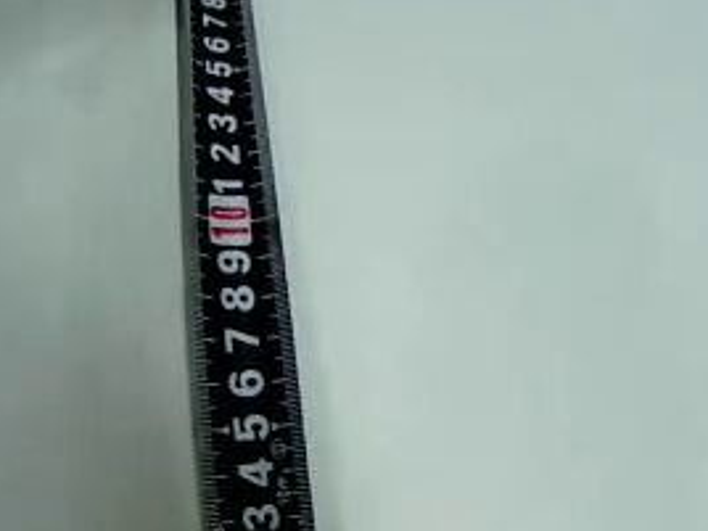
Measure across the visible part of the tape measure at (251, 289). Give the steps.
True span ≈ 2.2 cm
Edge pixels: (190, 294), (287, 287)
Span in the image = √((287 - 190)² + (294 - 287)²) = 97 px
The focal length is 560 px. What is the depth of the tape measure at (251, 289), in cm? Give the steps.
Distance from the camera = focal length · true span / span in the image = 560 · 2.2 / 97 = 12.7 cm
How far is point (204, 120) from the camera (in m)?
0.13
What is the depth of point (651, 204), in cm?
14.0
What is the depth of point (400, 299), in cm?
13.7
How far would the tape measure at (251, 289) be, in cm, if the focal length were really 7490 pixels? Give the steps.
Distance from the camera = focal length · true span / span in the image = 7490 · 2.2 / 97 = 169.9 cm
